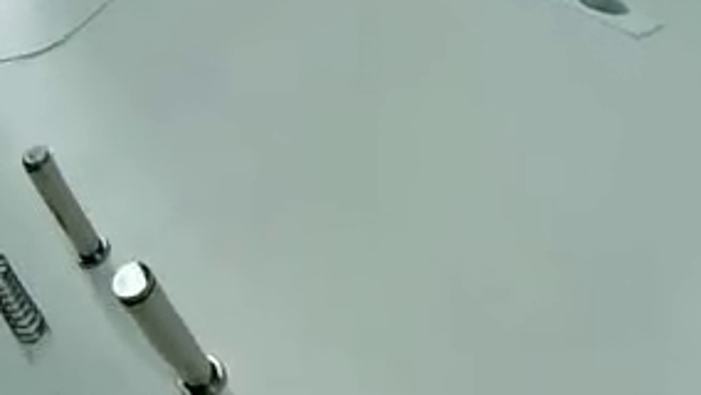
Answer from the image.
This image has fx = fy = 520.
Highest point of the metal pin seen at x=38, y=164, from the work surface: 2.3 inches
